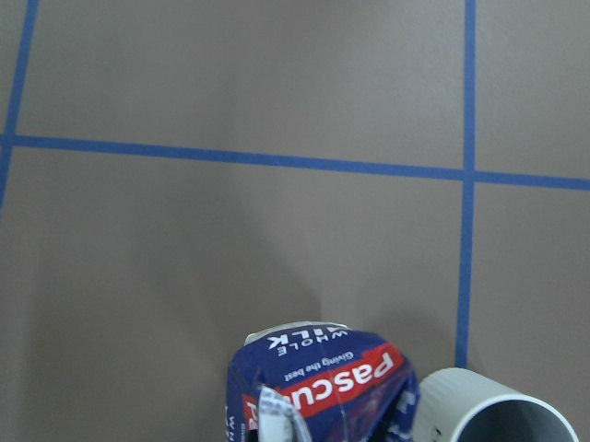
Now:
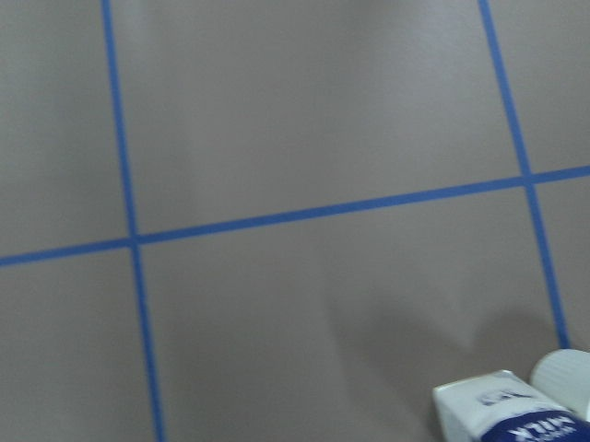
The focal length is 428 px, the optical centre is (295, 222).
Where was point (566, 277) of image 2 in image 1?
[482, 291]
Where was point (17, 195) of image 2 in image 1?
out of view
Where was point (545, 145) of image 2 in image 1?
[497, 143]
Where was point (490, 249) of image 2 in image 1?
[409, 239]
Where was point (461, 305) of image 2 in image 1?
[360, 292]
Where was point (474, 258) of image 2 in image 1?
[388, 245]
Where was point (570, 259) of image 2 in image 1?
[491, 272]
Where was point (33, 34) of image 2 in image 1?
out of view
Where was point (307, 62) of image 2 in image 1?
out of view
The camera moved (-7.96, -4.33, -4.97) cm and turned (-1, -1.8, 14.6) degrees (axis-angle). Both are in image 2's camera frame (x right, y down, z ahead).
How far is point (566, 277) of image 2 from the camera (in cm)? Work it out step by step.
Match in image 1: (482, 291)
Lens distortion: small
Without the rotation = (482, 291) rotated by (1, 1.8, -14.6) degrees = (508, 233)
Shift in x = 508 - 566 = -58 px
Pixels from centre = 508 - 295 = 213 px
Depth = (focal length * move right - pixels from centre * move ahead) / shift = (428 * (-7.96) - 213 * (-4.97)) / (-58) = (-3406.88 - (-1058.61)) / (-58) = -2348.27 / (-58) = 40.5 cm
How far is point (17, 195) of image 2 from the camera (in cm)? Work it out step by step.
Match in image 1: out of view, so can't triangulate
Depth by eye: about 44.7 cm
